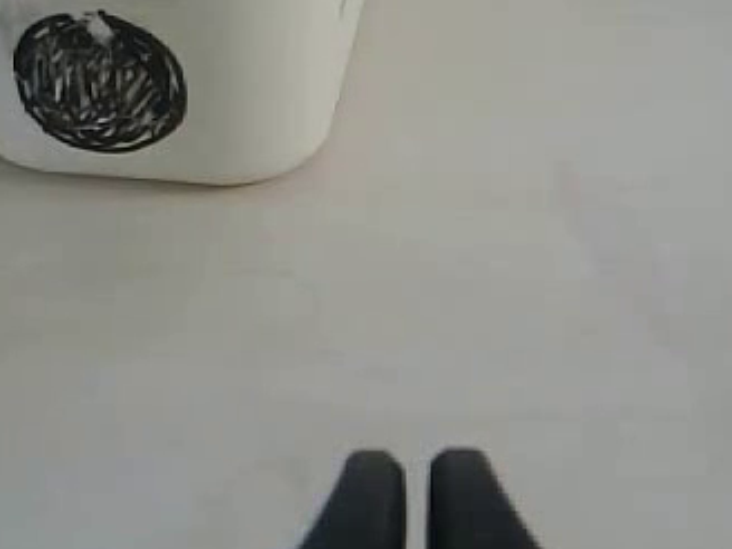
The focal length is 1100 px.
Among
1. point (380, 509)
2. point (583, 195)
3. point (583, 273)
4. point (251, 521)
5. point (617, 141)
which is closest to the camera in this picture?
point (380, 509)

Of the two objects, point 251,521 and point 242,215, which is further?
point 242,215

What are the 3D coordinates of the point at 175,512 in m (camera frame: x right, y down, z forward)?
(-0.057, 0.072, 0.341)

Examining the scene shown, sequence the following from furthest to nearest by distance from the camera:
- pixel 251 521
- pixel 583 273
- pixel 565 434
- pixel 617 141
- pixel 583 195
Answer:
pixel 617 141 > pixel 583 195 > pixel 583 273 > pixel 565 434 > pixel 251 521

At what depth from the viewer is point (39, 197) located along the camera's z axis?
1.547 feet

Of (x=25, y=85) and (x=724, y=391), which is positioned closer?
(x=724, y=391)

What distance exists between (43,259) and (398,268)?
13.8 cm

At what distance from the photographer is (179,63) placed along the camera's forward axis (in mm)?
432

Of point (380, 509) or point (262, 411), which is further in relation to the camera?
point (262, 411)

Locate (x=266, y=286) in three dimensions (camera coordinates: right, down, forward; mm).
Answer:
(-38, 5, 427)

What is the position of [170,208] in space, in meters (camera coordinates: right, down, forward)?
(-0.082, -0.028, 0.468)

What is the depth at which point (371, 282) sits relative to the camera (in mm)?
431

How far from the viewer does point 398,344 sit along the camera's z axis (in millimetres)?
402

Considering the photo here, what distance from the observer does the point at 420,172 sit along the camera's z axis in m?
0.493

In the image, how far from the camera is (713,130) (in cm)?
52.9

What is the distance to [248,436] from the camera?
366mm

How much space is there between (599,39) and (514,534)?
0.544m

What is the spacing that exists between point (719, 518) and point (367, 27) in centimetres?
35.8

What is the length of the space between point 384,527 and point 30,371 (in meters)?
0.314

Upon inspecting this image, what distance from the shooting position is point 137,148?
461 mm

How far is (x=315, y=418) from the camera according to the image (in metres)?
0.373

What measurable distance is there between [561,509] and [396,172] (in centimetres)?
19.7

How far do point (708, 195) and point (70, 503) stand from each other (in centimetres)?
29.8
